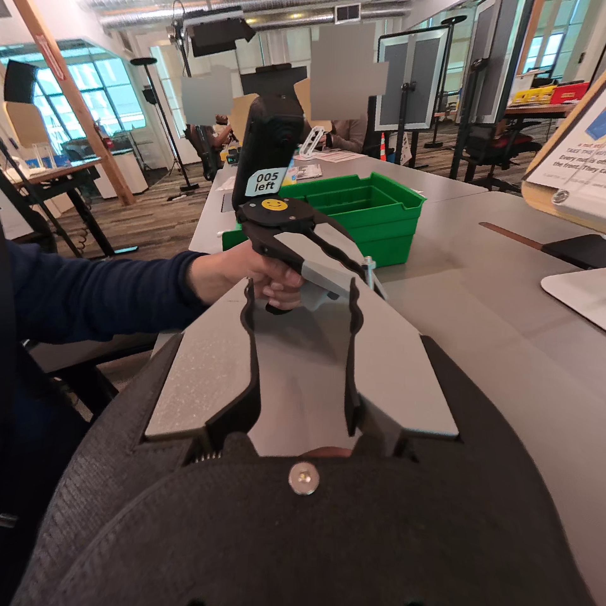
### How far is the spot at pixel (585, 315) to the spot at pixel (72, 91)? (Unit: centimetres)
approximately 570 cm

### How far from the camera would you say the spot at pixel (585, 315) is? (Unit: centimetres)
approximately 28 cm

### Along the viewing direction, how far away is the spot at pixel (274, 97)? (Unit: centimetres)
approximately 20 cm

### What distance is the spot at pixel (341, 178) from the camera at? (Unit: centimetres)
approximately 51 cm

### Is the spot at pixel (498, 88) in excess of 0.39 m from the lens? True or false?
true

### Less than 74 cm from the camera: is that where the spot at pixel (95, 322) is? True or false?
true

